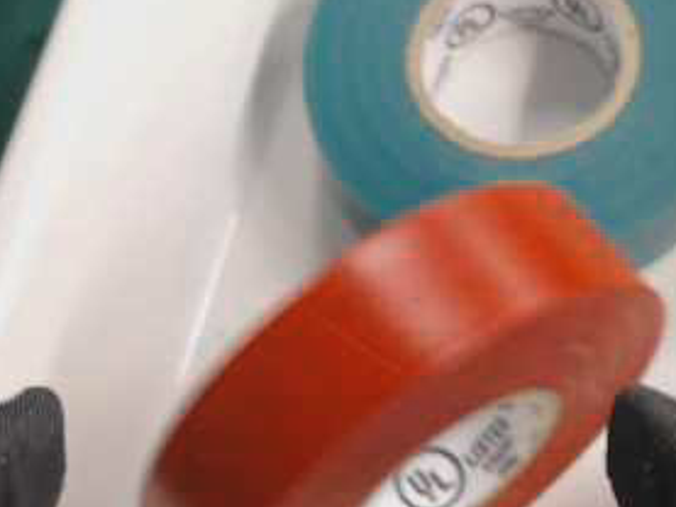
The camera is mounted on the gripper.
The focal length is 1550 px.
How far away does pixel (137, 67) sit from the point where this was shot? ~24.7 cm
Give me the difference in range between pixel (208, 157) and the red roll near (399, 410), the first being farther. ~10.4 cm
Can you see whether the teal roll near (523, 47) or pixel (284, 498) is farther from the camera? the teal roll near (523, 47)
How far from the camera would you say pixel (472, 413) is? ~17.5 cm
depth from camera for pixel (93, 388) ~24.3 cm
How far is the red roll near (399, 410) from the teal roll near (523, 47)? ~11.8 cm
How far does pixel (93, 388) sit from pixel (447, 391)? ~9.4 cm
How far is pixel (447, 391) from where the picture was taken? ~16.4 cm
